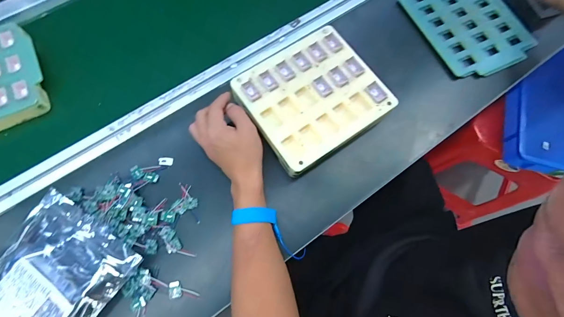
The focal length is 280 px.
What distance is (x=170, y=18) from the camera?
2.494ft

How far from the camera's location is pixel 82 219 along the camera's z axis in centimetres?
39.2

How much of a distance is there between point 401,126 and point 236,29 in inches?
38.75

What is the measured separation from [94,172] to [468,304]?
0.498 m

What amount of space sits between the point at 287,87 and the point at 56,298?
16.25 inches

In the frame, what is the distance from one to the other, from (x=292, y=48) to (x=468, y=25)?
35.4 cm

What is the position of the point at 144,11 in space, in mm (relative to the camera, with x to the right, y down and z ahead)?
(-361, -386, 738)

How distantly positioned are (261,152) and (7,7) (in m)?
0.573

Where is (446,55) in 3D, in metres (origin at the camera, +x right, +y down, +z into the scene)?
(0.307, -0.191, 0.523)

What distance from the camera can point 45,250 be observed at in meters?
0.376

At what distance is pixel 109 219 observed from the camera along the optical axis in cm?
39.8

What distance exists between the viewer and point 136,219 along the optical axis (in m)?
0.408

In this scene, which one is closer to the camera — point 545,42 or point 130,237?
point 130,237

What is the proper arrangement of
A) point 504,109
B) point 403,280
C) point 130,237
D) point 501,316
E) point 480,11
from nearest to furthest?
point 501,316, point 403,280, point 130,237, point 480,11, point 504,109

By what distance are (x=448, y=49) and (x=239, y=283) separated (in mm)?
540

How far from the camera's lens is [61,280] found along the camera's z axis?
1.182ft

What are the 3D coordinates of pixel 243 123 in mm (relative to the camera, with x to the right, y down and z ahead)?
(-56, -50, 404)

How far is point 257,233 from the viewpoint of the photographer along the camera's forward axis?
0.369 metres

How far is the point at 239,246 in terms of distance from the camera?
0.363 m

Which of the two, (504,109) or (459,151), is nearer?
(504,109)

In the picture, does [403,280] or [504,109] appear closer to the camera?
[403,280]

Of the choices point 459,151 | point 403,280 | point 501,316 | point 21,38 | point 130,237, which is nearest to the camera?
point 501,316

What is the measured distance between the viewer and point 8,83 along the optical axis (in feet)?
1.513
